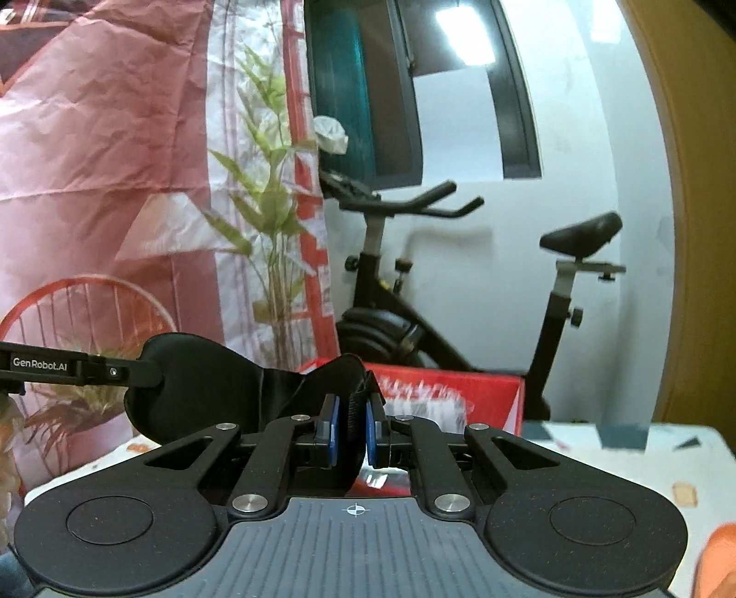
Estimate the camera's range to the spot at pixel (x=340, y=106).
about 147.7 cm
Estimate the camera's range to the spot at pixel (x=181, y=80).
about 51.8 cm
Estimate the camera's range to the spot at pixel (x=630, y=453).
about 34.5 cm
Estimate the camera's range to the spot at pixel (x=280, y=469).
about 6.9 cm
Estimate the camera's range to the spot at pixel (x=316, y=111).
about 150.9 cm
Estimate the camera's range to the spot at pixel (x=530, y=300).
about 106.8 cm
